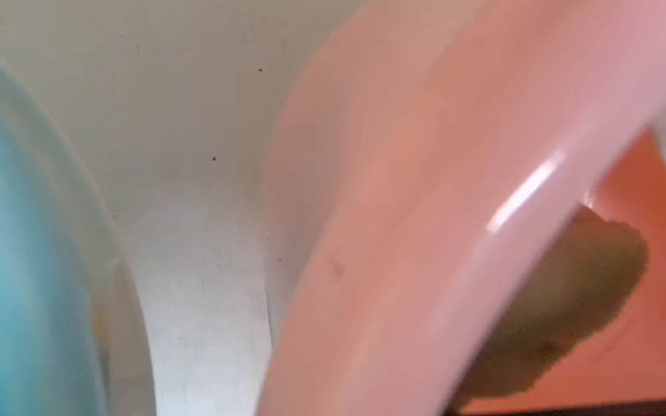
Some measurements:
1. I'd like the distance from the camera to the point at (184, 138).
Roughly 10.3 inches
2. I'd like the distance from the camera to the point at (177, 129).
Roughly 10.3 inches
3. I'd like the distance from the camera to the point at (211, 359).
Roughly 9.9 inches
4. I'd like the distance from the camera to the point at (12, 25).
Roughly 9.8 inches
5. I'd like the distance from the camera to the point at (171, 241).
Roughly 10.0 inches
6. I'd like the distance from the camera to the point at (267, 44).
Roughly 10.9 inches
